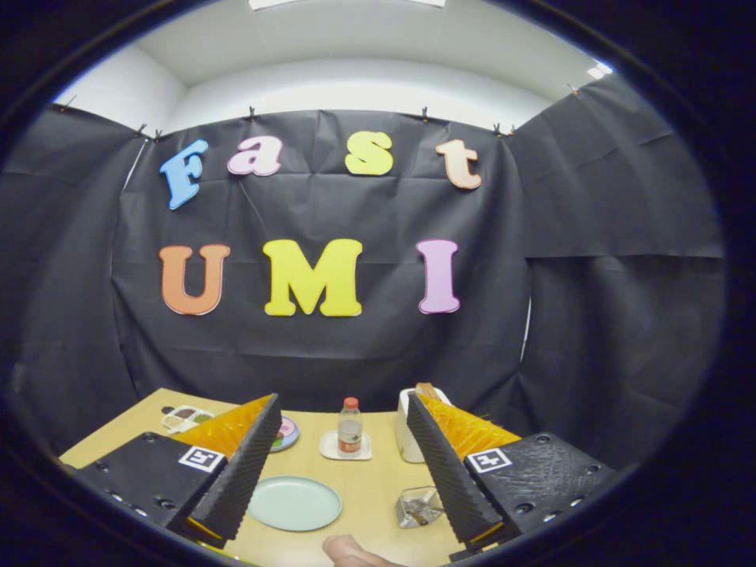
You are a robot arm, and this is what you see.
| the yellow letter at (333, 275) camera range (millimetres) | 896 |
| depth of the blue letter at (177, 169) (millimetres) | 834 |
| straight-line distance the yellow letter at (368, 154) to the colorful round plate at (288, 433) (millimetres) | 1190 |
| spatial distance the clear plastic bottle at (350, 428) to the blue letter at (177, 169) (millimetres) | 1315 |
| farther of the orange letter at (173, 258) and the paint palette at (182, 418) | orange letter |
